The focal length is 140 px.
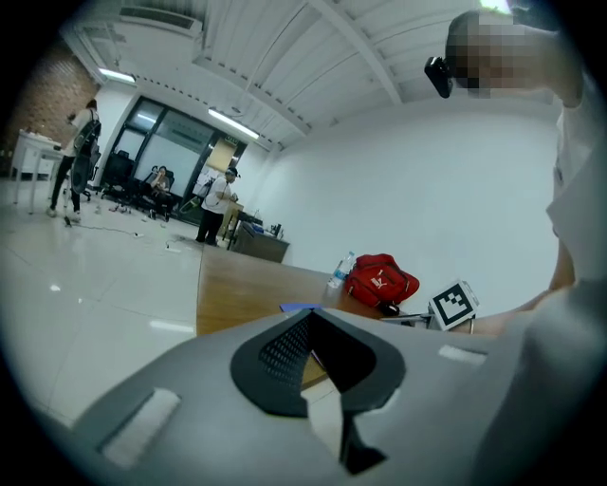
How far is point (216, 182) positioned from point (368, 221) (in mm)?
2384

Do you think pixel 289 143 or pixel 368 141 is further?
pixel 289 143

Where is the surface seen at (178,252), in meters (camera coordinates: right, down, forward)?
(-1.753, 0.143, 1.585)

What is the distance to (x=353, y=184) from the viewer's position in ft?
4.28

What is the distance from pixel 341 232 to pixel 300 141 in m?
2.37

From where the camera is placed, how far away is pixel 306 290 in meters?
0.54

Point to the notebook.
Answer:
(299, 306)

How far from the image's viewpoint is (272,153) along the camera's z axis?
3286 mm

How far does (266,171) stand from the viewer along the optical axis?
10.913 ft

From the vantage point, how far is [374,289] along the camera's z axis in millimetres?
654

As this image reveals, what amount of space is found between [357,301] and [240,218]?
2304mm

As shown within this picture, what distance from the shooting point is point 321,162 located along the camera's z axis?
5.935 feet

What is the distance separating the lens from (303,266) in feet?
4.94

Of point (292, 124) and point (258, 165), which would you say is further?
point (258, 165)

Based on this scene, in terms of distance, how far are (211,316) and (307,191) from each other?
1805 mm

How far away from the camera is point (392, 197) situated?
0.98 m

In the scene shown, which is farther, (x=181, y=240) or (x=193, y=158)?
(x=193, y=158)

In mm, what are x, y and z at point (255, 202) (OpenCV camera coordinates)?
(-1209, -927, 3236)
